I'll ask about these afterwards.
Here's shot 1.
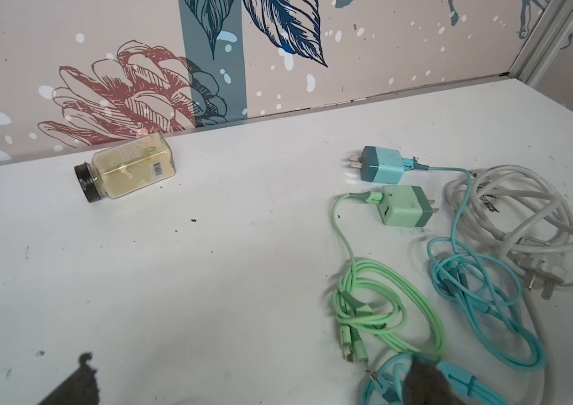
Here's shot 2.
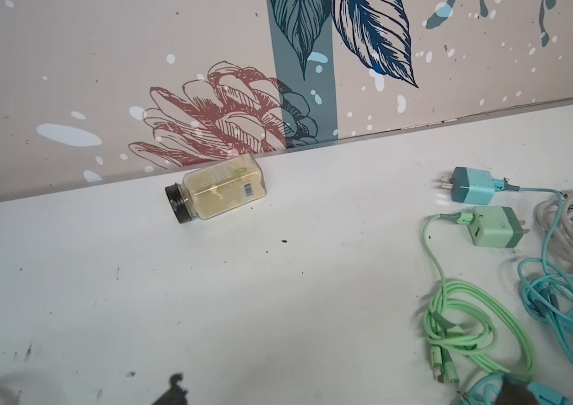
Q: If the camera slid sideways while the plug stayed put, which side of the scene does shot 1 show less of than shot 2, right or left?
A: Left
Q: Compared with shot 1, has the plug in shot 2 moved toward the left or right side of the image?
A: Right
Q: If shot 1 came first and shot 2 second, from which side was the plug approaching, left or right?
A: Left
